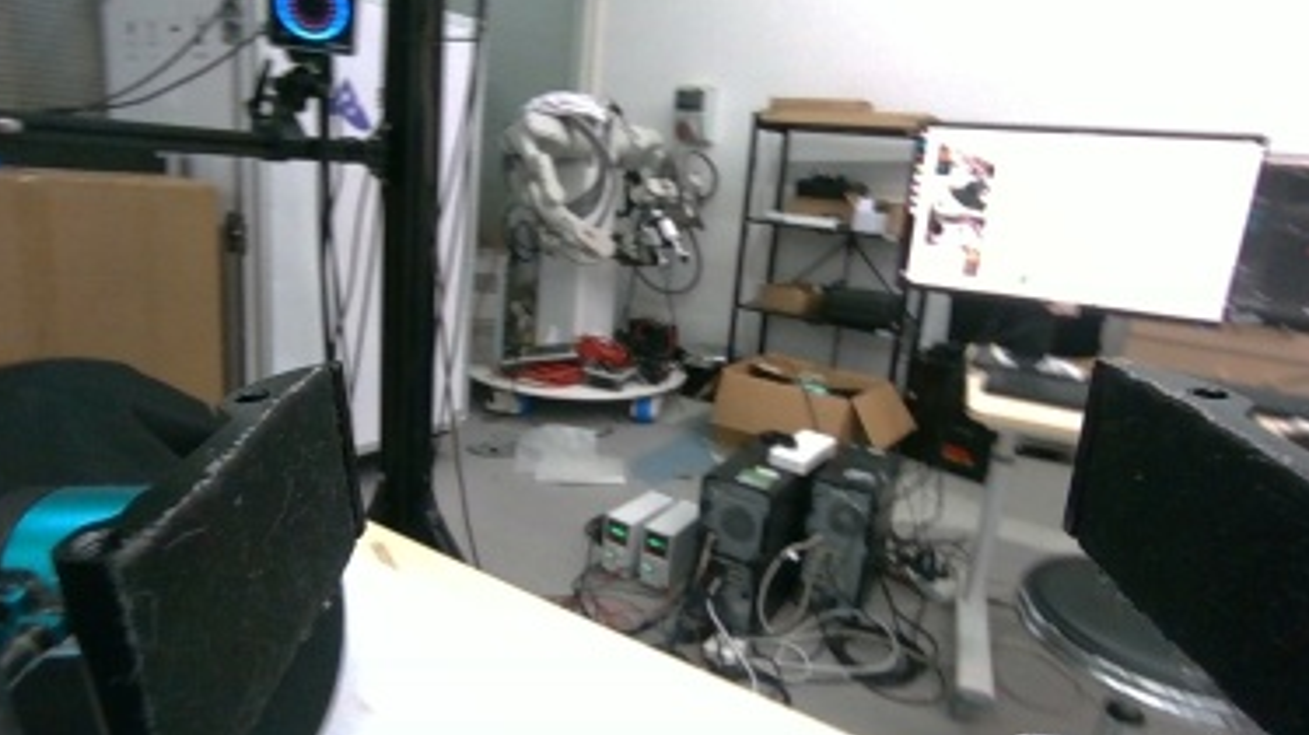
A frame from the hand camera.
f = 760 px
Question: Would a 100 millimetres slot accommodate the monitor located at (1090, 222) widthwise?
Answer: no

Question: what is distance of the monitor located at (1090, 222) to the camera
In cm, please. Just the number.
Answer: 154.1

